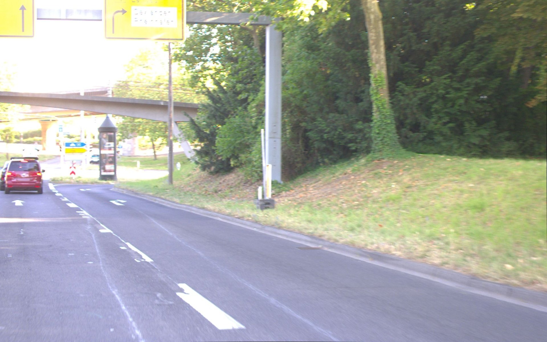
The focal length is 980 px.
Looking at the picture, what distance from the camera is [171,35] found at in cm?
2996

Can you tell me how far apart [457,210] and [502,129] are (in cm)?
1391

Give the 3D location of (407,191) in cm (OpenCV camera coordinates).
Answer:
(329, 57, 2364)

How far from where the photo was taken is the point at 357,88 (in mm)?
32397

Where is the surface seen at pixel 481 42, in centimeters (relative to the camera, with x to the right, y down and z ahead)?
(689, -408, 3203)

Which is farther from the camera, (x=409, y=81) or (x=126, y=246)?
(x=409, y=81)

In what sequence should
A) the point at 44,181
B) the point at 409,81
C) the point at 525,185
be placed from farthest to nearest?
the point at 44,181 > the point at 409,81 > the point at 525,185

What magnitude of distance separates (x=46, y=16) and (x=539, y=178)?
17650mm

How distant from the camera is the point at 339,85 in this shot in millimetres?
33767

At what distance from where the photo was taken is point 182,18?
29997 millimetres

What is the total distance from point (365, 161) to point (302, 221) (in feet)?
33.9

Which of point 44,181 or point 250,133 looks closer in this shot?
point 250,133

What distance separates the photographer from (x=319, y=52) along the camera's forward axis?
36.2 metres

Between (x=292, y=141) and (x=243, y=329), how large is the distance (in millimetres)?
24385

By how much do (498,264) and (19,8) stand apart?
2026 centimetres

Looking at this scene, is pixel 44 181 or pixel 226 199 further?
pixel 44 181

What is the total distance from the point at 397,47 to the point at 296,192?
606cm

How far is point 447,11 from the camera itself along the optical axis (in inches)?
1248

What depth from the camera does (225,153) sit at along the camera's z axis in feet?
147

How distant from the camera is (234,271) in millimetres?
13571

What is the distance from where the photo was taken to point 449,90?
30234 mm

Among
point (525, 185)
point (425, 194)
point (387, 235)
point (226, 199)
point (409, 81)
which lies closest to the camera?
point (387, 235)

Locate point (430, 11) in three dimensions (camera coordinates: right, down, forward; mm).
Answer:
(5104, -4979, 31322)
